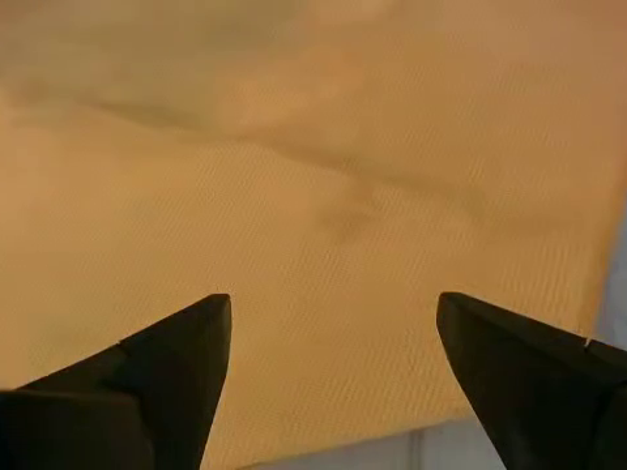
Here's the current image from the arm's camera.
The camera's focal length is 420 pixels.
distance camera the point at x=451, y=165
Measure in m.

Estimated at 0.184 m.

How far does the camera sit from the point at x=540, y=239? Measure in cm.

17.1 cm.

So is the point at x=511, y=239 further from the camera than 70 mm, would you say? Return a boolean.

true

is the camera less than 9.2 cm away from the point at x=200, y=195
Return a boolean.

false

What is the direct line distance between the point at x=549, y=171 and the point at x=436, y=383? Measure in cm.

~9.9 cm

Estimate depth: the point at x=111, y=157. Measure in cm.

That's 19.3 cm.

